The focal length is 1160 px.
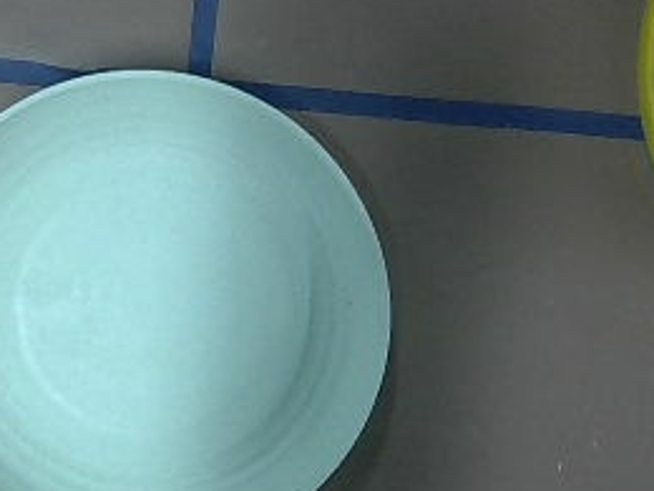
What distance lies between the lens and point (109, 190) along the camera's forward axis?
0.481 meters

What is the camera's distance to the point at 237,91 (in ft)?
1.510

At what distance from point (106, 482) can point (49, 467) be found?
25 mm

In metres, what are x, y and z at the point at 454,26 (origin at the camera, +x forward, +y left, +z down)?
(0.491, -0.052, -0.091)

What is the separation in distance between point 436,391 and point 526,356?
0.135ft

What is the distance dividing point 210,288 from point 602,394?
0.174 m

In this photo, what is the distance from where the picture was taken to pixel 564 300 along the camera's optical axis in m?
0.508

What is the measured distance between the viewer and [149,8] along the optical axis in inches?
18.80

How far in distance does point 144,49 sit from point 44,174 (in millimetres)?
67

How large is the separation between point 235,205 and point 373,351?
83 millimetres

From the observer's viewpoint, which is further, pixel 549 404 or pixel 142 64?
pixel 549 404

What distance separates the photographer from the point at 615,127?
19.74 inches

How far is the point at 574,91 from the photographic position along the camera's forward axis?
1.635 feet

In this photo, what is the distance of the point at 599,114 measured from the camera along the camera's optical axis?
1.641ft

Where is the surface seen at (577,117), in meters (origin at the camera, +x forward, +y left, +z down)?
(0.500, -0.104, -0.054)

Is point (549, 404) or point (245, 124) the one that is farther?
point (549, 404)

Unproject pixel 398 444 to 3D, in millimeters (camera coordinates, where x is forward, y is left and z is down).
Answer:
(509, -30, 85)

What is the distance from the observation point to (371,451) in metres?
0.508

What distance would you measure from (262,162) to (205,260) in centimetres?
4.8

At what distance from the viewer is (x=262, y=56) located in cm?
48.4
